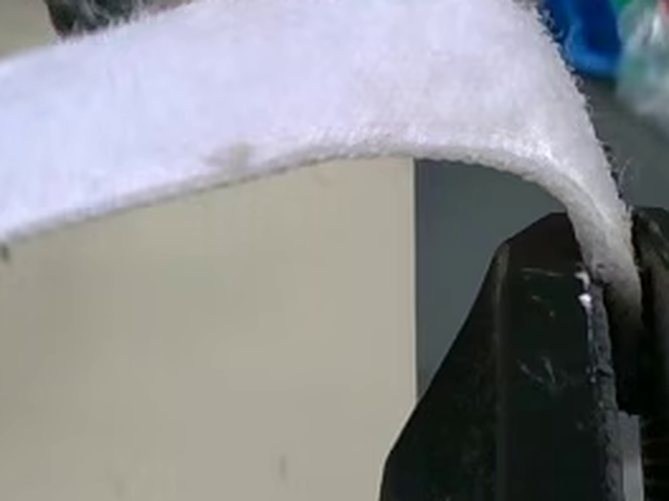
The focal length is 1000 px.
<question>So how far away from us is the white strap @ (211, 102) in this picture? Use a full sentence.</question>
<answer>In camera coordinates, the white strap @ (211, 102) has a depth of 8.6 centimetres.</answer>
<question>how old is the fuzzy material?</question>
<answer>Can't tell from a photo.</answer>
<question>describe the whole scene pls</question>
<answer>A wide, fuzzy white strip runs across the upper part of the view and curves down on the right, where its end sits between scuffed black jaws. Below and behind it is a flat beige surface next to a dark grey area. Something blue is blurred in the top right corner, and a dark object is partly visible at the top left.</answer>
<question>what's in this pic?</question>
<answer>A close-up of a fuzzy white strip of material bending down into a black gripper jaw, with a plain beige surface behind it.</answer>
